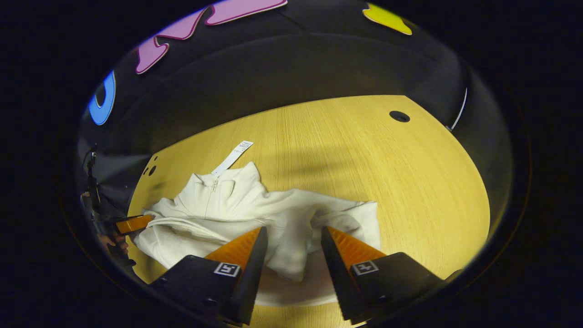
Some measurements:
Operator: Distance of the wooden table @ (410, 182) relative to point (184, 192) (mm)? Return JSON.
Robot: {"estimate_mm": 429}
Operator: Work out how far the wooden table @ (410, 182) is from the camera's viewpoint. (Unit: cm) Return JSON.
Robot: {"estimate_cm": 17.9}
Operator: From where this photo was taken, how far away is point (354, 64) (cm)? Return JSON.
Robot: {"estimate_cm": 27.0}
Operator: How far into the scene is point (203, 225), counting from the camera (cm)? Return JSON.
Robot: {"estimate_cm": 18.7}
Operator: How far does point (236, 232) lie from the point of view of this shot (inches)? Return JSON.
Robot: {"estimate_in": 6.9}
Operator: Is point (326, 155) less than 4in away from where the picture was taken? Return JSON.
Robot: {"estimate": false}
